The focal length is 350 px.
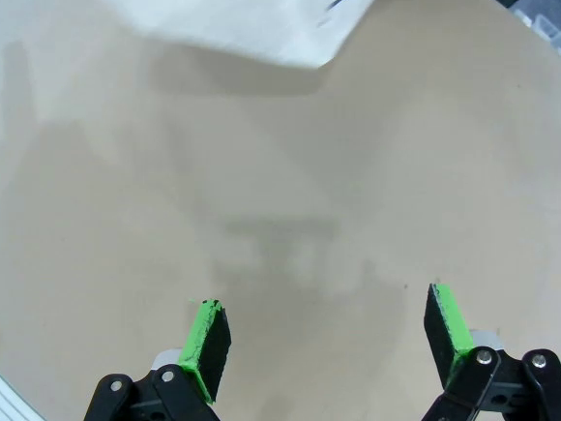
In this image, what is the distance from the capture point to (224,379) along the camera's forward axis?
244mm

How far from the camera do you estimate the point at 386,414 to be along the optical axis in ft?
0.770

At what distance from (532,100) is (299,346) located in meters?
0.328

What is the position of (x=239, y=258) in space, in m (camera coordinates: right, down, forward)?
(-0.031, 0.036, 0.262)

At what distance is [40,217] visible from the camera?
27.4cm

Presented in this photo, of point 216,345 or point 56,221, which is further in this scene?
point 56,221

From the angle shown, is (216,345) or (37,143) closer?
(216,345)

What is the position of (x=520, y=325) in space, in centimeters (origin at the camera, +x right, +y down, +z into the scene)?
(20.8, 9.8, 24.4)

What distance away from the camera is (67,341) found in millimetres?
251

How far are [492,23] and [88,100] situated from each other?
43.2cm

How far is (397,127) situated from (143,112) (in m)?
0.219

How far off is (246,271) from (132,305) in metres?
0.097

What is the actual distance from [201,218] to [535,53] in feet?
1.294

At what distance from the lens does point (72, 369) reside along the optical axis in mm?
246

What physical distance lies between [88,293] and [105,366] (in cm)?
6.2

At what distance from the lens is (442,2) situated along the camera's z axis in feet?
1.009

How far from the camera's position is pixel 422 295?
0.828 feet

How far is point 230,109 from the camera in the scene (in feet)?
0.939

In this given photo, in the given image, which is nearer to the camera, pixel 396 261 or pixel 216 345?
pixel 216 345

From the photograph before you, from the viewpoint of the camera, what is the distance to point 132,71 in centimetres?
30.1

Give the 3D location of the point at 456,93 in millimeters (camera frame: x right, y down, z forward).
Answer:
(160, -108, 285)
